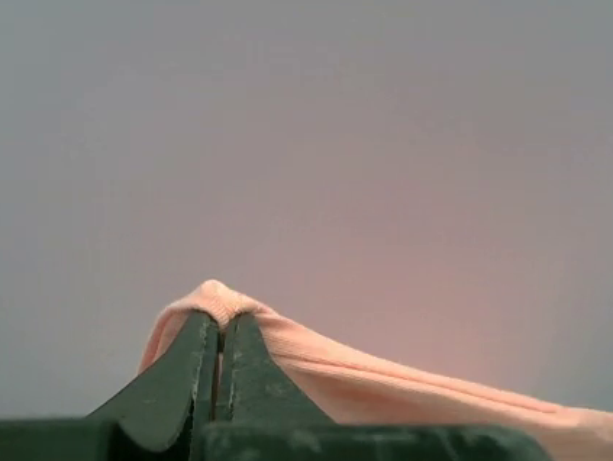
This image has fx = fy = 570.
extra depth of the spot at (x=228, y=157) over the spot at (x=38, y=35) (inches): 3.3
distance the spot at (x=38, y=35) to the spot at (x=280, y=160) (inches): 9.1
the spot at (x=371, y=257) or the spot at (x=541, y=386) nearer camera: spot at (x=371, y=257)
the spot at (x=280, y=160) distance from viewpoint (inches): 21.2
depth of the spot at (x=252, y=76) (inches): 19.5
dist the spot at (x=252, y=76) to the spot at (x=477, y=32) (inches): 8.0
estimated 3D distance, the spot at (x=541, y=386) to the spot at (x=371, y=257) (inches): 13.1
